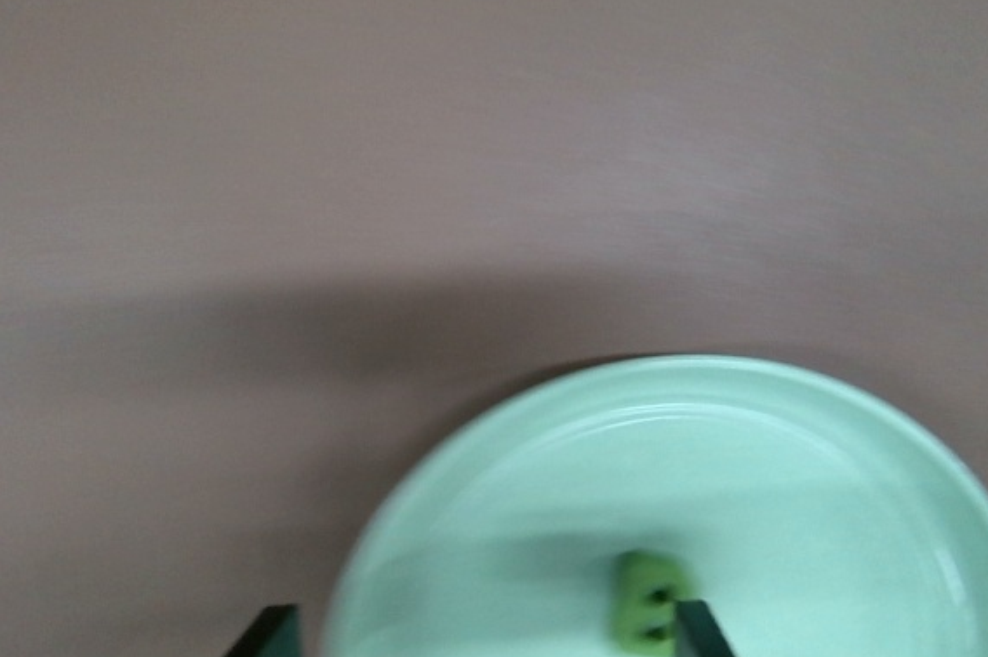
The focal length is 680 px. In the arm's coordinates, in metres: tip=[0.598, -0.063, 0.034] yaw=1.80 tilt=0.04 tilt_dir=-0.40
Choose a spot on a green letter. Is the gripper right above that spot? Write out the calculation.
Green letter: pixel (651, 602)
Going straight down, the gripper lands at: (497, 551)
Offset right in the image ≈ 0.047 m
Offset up in the image ≈ -0.014 m
Image right, in the arm's axes = (cos(yaw), sin(yaw)) = (cos(1.80), sin(1.80)) = (-0.227, 0.974)
Image up, in the arm's axes = (-sin(yaw), cos(yaw)) = (-0.974, -0.227)
Move = offset right × image right + offset up × image up = 0.047 × (-0.227, 0.974) + (-0.014) × (-0.974, -0.227) = (0.003, 0.049) m
Goal = tip + move = (0.598, -0.063) + (0.003, 0.049) = (0.601, -0.014) m
Length of the move = √(0.003² + 0.049²) = 0.049 m
Lined up (within 0.02 m)? 0.049 ≥ 0.02, so no
